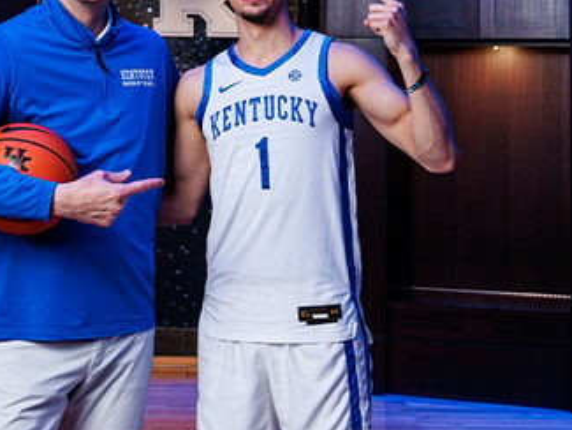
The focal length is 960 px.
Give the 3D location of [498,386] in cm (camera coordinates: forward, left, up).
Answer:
(476, -102, -82)

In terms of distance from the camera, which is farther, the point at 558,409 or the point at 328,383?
the point at 558,409

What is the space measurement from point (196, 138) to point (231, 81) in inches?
6.0

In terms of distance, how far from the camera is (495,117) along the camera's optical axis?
199 inches

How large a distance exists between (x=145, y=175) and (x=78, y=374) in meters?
0.40

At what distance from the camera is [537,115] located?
502 centimetres

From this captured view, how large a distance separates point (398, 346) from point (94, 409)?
10.3 ft

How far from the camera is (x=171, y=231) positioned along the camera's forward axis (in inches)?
203

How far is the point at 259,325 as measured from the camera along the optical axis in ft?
6.47

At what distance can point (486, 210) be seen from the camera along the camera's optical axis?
508cm

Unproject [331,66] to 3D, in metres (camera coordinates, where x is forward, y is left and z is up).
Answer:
(2.03, -0.10, 0.31)

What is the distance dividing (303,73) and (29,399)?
86 cm

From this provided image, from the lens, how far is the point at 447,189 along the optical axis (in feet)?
16.7

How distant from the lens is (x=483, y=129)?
5.08 metres

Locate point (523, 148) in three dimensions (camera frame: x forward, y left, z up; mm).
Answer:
(5039, -1208, 339)

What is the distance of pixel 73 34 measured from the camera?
182 centimetres

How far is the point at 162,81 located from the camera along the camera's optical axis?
6.46ft

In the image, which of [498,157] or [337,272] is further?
[498,157]

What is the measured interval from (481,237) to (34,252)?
363cm

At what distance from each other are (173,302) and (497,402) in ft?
5.62
